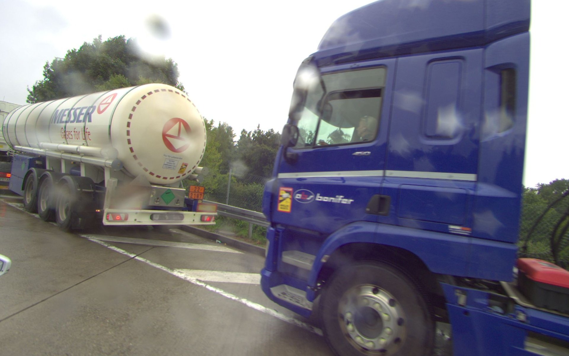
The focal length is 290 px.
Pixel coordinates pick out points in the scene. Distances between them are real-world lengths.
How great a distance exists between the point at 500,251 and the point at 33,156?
36.0ft

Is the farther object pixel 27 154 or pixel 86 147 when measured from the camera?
pixel 27 154

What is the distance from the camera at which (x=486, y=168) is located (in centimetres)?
225

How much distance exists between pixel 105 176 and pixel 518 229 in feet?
21.6

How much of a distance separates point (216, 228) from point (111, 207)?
3.65 meters

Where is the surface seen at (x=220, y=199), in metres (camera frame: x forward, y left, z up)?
(43.80, 9.73, -1.97)

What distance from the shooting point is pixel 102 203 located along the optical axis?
16.6ft

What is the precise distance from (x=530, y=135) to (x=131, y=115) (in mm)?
5791

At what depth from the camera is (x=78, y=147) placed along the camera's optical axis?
6.17m

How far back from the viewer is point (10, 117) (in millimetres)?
10390

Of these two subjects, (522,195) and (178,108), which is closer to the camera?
(522,195)

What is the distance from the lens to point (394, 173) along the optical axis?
2466 millimetres

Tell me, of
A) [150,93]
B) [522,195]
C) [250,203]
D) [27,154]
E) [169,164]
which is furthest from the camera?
[250,203]

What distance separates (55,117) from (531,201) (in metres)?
9.58

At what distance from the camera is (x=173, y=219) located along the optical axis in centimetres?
606

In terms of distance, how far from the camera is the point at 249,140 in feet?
242

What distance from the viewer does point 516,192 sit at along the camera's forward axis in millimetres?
2087

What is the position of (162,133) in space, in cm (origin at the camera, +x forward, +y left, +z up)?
(578, 243, 100)

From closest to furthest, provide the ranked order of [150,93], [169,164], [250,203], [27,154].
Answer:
[150,93] → [169,164] → [27,154] → [250,203]

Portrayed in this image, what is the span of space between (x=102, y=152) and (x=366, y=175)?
199 inches

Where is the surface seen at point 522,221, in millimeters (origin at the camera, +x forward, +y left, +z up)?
(2037, -1651, -235)

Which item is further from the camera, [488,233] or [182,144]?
[182,144]

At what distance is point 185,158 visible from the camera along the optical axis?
6.29m
